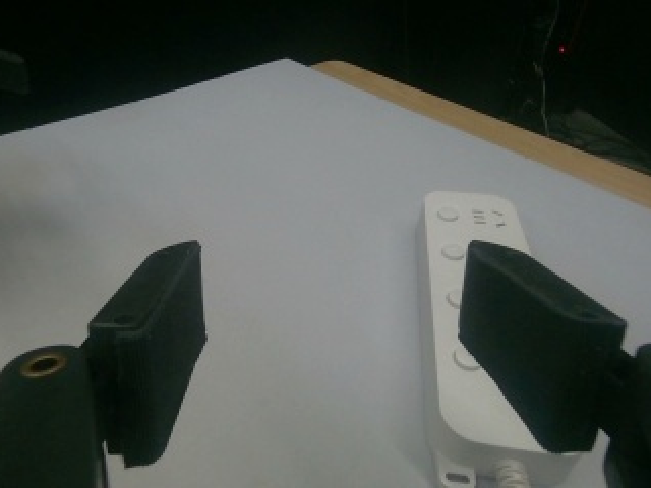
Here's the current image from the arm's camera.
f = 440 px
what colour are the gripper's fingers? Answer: black or very dark green
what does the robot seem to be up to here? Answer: probably reaching toward a power strip
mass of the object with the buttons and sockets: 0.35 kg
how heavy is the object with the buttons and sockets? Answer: it has a mass of 0.35 kg.
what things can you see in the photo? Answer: power strip, table, gripper fingers, cables
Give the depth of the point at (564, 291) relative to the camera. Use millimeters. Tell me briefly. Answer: It's about 81mm away.
